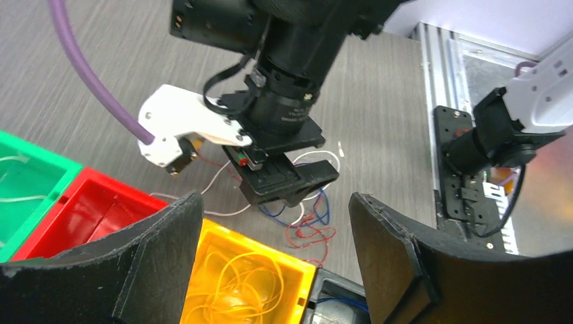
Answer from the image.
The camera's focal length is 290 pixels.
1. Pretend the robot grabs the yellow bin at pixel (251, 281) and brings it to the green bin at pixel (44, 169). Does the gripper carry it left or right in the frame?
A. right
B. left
B
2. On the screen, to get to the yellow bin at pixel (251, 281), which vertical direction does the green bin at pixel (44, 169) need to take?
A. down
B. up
A
